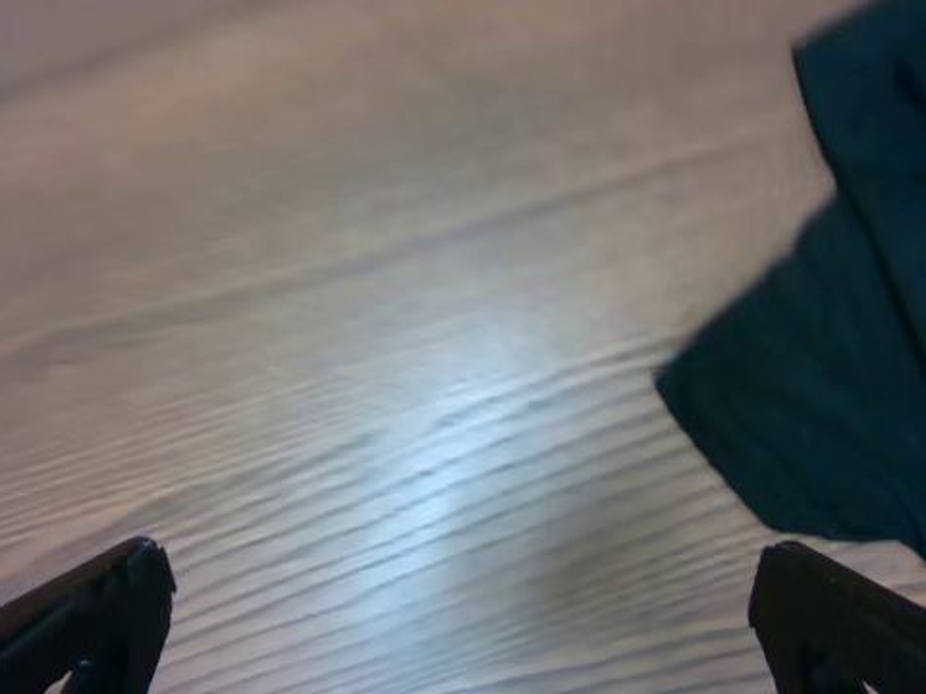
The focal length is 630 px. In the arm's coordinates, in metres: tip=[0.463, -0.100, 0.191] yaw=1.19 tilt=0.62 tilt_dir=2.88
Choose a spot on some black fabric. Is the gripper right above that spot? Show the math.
Black fabric: at (872, 394)
Where the gripper would land: (497, 499)
Error right in the image ≈ 0.166 m
Error up in the image ≈ 0.047 m
Image right, in the arm's axes = (cos(yaw), sin(yaw)) = (cos(1.19), sin(1.19)) = (0.372, 0.928)
Image up, in the arm's axes = (-sin(yaw), cos(yaw)) = (-0.928, 0.372)
Move = error right · image right + error up · image up = 0.166 · (0.372, 0.928) + 0.047 · (-0.928, 0.372) = (0.018, 0.172) m
New position = tip + move = (0.463, -0.100) + (0.018, 0.172) = (0.481, 0.072) m
Distance to move = √(0.018² + 0.172²) = 0.173 m
Lined up (within 0.02 m)? 0.173 ≥ 0.02, so no
